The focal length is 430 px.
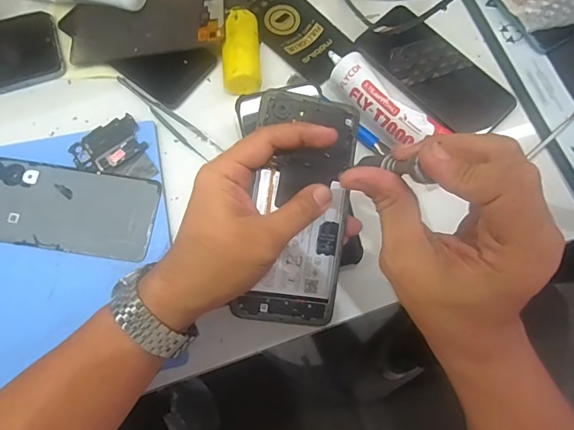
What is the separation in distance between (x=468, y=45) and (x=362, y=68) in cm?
13.9

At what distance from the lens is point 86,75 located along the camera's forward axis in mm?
408

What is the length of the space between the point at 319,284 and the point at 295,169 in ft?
0.285

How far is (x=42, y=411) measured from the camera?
270mm

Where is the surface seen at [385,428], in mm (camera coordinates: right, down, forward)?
(114, 249, 510)

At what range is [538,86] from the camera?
434 mm

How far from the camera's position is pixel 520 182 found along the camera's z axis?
0.183 meters

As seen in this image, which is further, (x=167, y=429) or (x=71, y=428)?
(x=167, y=429)

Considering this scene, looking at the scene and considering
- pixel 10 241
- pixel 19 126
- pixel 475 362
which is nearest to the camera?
pixel 475 362

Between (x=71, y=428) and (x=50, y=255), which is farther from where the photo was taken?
(x=50, y=255)

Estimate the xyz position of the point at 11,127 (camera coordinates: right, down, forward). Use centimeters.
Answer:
(-25.8, -8.3, 39.1)

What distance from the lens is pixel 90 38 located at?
412 mm

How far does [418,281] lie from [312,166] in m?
0.122

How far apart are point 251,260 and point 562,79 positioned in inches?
15.14

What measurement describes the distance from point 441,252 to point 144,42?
0.338 m

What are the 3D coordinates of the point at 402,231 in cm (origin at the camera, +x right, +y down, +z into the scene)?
(6.4, 0.9, 23.9)

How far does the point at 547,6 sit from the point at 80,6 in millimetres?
474

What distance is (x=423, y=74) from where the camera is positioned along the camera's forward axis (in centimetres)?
84.9

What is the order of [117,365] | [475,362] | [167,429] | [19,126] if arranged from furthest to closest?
[167,429] → [19,126] → [117,365] → [475,362]

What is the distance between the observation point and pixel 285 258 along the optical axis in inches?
12.17

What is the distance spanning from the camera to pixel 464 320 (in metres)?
0.225

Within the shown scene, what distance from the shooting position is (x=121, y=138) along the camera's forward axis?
15.19 inches

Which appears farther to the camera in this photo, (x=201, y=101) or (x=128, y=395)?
(x=201, y=101)
